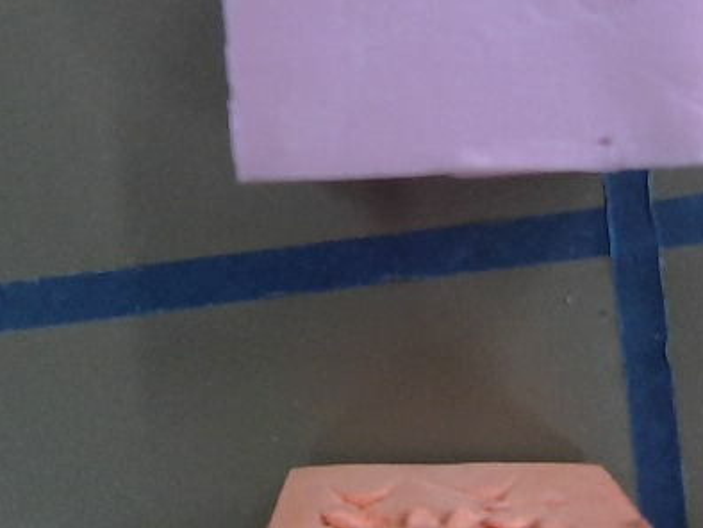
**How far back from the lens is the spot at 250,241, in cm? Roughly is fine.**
approximately 17 cm

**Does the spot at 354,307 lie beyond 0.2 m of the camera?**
no

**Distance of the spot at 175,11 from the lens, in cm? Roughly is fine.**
approximately 16 cm

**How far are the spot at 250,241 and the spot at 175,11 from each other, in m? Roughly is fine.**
approximately 0.05 m

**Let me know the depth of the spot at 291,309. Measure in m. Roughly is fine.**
approximately 0.17 m

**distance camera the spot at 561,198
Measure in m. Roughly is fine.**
approximately 0.16 m

